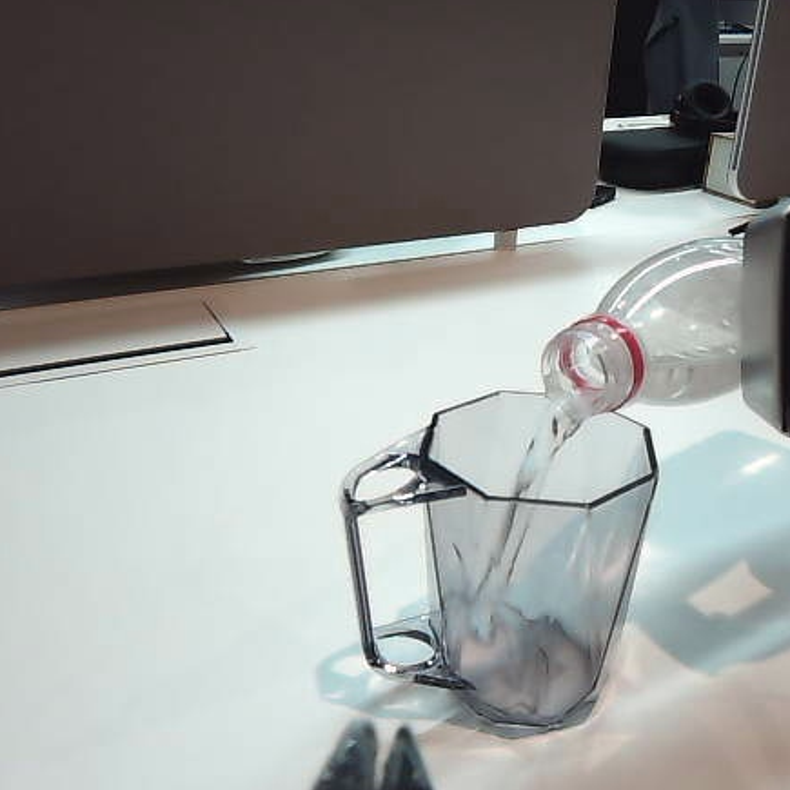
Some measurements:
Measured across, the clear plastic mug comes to 0.100 m.
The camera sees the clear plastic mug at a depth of 0.265 m.
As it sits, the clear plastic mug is 0.103 m tall.
